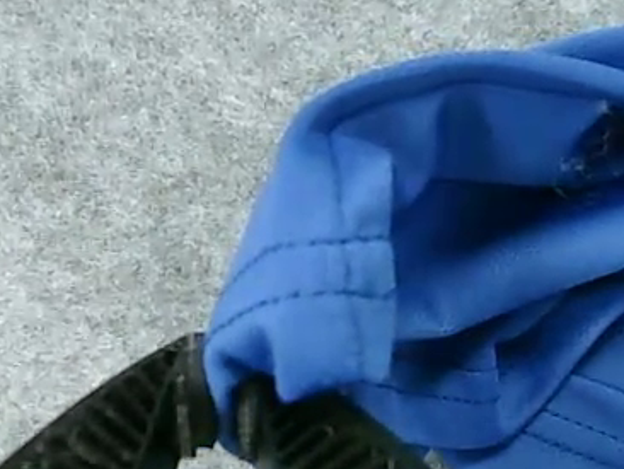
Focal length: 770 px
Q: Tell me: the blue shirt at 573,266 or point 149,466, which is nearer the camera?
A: Point 149,466.
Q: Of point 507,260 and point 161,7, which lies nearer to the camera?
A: Point 507,260.
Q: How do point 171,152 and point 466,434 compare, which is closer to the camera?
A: Point 466,434.
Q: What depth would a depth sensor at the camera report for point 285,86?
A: 20.6 cm.
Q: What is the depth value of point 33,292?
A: 20.6 cm.
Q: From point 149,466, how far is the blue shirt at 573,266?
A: 9.8 cm.
